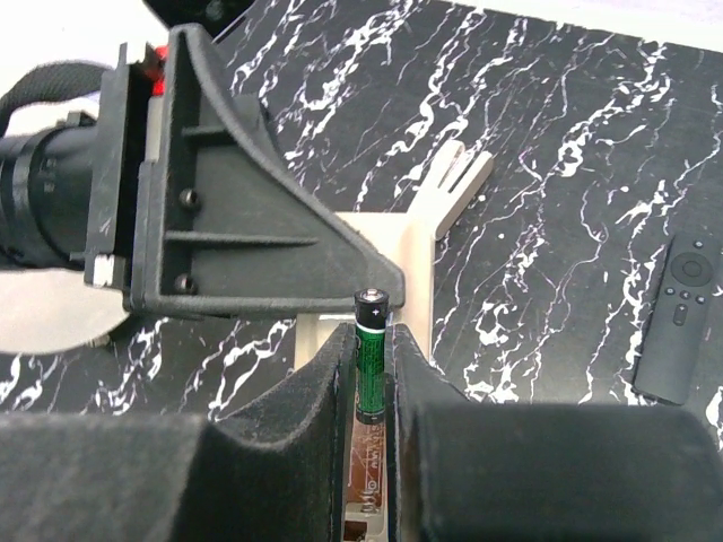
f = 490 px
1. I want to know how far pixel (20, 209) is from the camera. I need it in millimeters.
186 mm.
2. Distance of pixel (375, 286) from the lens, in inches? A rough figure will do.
6 in.
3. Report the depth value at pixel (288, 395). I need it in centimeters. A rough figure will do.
9 cm.
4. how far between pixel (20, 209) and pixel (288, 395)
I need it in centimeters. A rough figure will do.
15 cm.
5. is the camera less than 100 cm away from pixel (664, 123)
Yes.
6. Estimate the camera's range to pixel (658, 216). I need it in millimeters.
432 mm.
